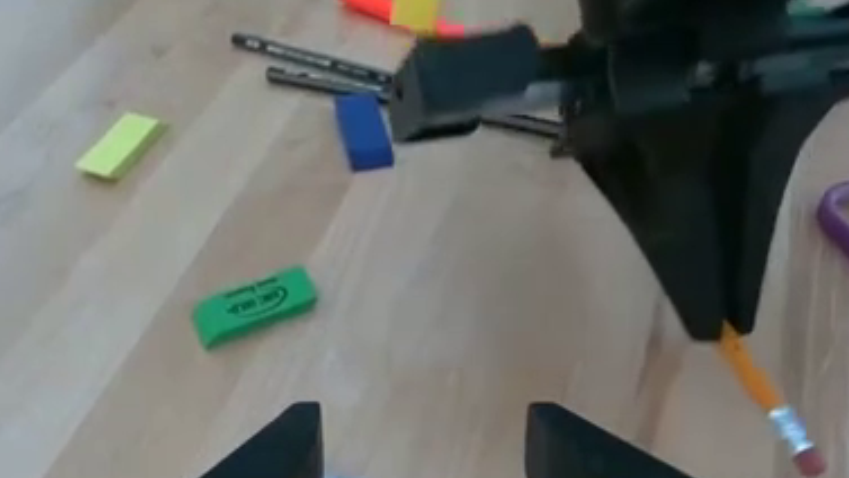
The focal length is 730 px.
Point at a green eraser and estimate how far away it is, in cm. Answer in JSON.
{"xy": [269, 301], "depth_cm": 29.1}
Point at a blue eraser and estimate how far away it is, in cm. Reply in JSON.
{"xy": [359, 109], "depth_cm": 36.1}
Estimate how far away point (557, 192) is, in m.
0.329
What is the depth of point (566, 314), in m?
0.287
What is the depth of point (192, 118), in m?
0.375
